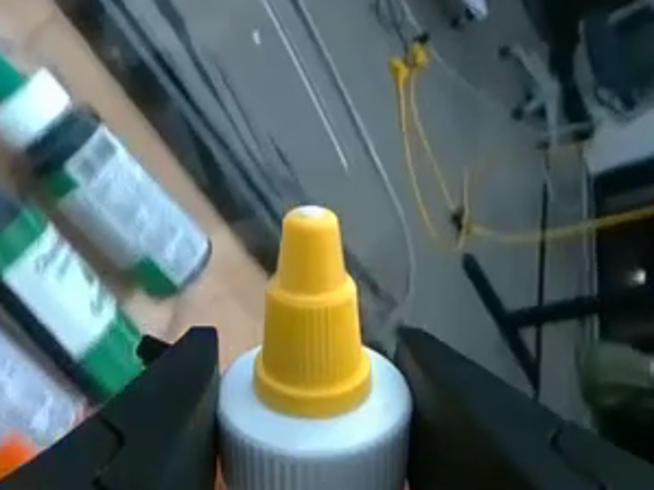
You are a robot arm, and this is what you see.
is the cap @ [311, 342] more distant from the lens than the point at [386, 57]
True or false?
False.
is the point at [622, 372] more distant from the lens than the point at [327, 71]
True or false?
True.
is the point at [272, 20] more distant from the lens than the point at [626, 16]
True or false?
False.
is the point at [501, 348] more distant from the lens than the point at [270, 97]
True or false?
True.
What's the 3D distance the point at [622, 372] to the cap @ [311, 342]? Report lengths in feet. Tell me briefly.
14.1 feet or so.
distance from the point at [272, 20] to the point at [626, 16]? Report lengths in feet. Answer in a sentence.
I get 9.7 feet.
